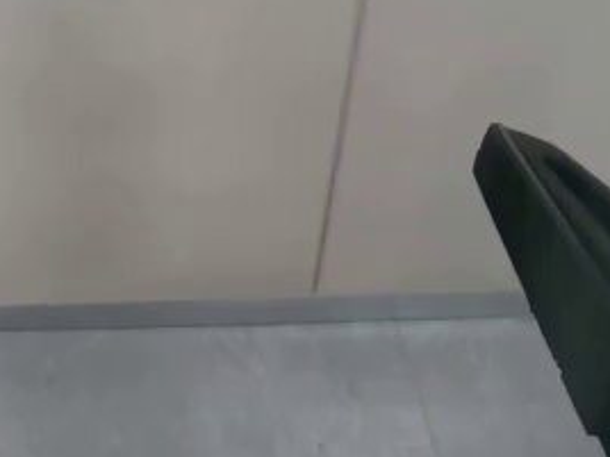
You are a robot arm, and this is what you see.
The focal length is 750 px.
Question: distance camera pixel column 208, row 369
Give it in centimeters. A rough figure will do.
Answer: From where the picture was taken, pixel column 208, row 369 is about 85 centimeters away.

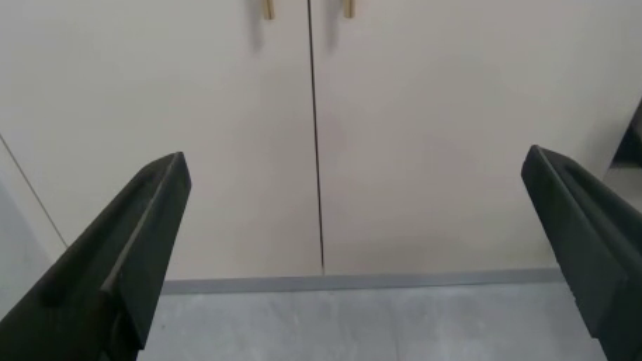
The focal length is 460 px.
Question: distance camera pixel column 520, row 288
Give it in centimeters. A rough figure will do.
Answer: From where the picture was taken, pixel column 520, row 288 is about 84 centimeters away.

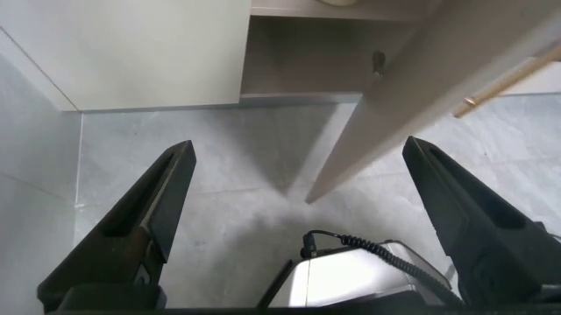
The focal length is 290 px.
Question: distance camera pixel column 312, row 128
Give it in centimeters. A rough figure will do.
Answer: From where the picture was taken, pixel column 312, row 128 is about 92 centimeters away.

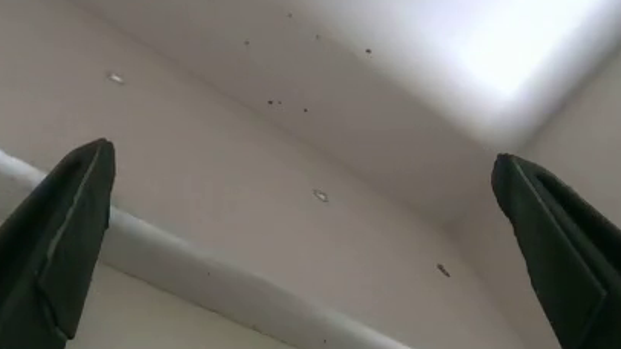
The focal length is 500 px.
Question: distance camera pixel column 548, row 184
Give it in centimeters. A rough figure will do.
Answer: From where the picture was taken, pixel column 548, row 184 is about 11 centimeters away.

